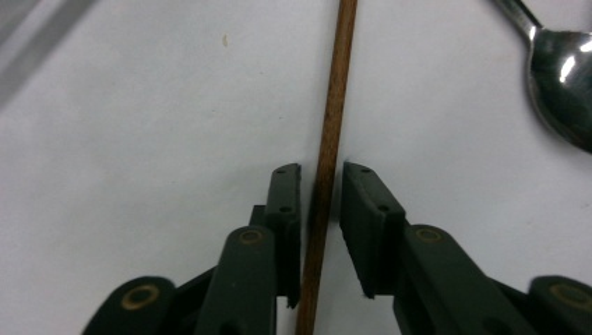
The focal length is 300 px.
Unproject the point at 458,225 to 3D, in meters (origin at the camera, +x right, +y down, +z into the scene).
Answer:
(0.061, 0.022, 0.111)

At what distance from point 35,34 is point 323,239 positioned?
4.67 inches

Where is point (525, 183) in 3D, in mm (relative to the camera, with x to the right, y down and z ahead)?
(85, 6, 111)

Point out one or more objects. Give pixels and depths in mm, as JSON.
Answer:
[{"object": "brown chopstick", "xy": [335, 105], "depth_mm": 104}, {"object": "steel spoon", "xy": [566, 84], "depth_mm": 102}]

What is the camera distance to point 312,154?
0.351 feet

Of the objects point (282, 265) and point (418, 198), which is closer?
point (282, 265)

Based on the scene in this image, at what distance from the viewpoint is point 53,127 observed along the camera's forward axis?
10.3 centimetres

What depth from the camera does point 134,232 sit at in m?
0.108

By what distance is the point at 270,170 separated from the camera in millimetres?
107

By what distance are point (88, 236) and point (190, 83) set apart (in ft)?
0.216

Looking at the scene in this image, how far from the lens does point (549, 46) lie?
105mm

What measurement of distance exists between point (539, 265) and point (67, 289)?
0.176 m

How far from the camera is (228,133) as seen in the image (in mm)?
105

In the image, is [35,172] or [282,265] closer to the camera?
[282,265]

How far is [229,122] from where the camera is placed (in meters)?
0.105

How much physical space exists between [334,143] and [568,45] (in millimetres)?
88

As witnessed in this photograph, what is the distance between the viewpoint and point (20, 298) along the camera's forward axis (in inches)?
4.27
